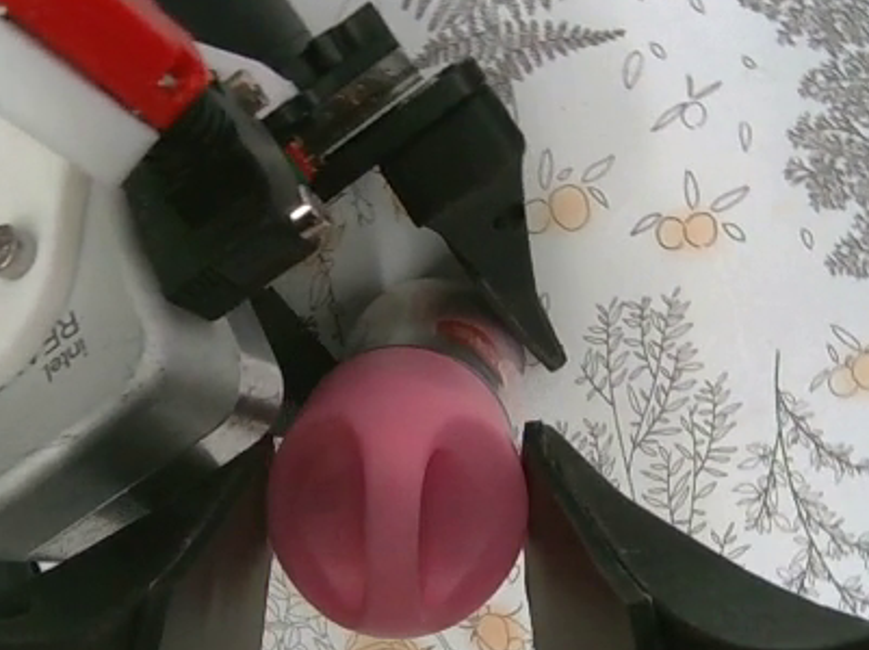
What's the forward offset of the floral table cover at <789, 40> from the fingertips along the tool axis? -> 125 mm
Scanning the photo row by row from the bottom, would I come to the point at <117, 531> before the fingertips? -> yes
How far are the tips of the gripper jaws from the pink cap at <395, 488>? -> 28 mm
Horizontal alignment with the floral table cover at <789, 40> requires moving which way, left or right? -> right
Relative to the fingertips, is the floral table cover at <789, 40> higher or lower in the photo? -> higher
